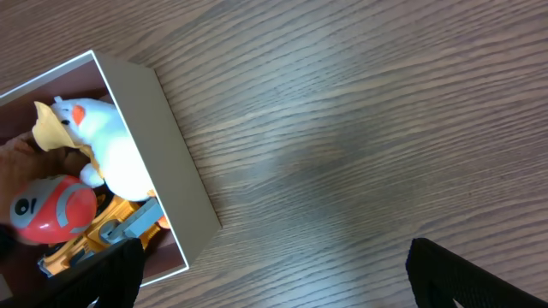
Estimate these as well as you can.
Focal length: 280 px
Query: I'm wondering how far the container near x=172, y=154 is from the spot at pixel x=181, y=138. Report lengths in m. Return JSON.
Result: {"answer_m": 0.040}
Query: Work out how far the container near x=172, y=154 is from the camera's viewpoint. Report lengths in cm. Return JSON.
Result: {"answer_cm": 26.9}
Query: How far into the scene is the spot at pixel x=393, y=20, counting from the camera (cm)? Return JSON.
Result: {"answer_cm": 26.8}
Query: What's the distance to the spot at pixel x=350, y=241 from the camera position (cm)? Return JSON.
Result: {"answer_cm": 29.9}
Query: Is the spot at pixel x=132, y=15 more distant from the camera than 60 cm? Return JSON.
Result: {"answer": false}
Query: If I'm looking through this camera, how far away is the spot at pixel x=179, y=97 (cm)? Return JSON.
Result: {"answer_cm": 30.3}
